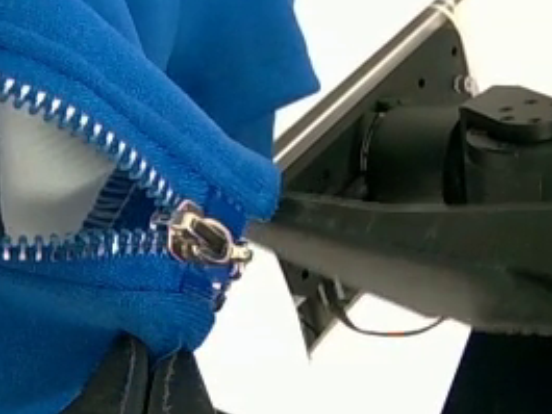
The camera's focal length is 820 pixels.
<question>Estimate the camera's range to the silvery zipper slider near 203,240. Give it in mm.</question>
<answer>141 mm</answer>
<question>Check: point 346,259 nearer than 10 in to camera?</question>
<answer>yes</answer>
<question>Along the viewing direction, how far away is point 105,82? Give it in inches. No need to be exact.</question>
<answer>5 in</answer>
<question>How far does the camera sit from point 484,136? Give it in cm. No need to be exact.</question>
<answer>41 cm</answer>
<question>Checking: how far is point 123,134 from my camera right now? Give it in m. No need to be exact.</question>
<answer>0.13 m</answer>
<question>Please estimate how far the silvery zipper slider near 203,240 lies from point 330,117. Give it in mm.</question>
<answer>332 mm</answer>
